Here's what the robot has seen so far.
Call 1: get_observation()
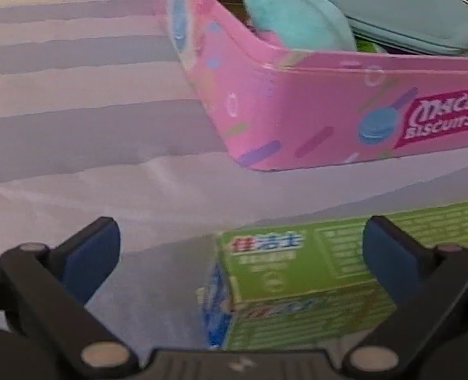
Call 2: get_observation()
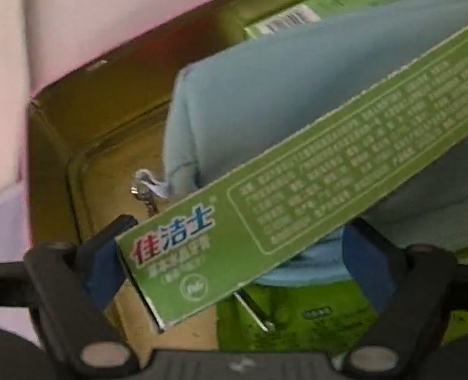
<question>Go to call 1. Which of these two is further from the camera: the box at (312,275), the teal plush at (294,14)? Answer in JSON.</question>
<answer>{"estimate": "teal plush"}</answer>
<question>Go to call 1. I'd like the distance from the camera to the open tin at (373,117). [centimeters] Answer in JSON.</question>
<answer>{"estimate_cm": 24.0}</answer>
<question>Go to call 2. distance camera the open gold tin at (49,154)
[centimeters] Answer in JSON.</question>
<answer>{"estimate_cm": 23.4}</answer>
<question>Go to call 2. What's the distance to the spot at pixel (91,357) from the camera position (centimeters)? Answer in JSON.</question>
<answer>{"estimate_cm": 6.5}</answer>
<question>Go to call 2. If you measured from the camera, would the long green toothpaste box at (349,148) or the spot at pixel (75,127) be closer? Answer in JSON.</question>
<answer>{"estimate": "long green toothpaste box at (349,148)"}</answer>
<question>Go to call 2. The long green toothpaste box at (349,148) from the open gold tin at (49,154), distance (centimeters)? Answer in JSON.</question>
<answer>{"estimate_cm": 17.3}</answer>
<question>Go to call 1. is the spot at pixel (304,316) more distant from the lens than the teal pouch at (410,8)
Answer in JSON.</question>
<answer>{"estimate": false}</answer>
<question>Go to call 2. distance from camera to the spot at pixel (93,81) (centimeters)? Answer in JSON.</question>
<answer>{"estimate_cm": 23.8}</answer>
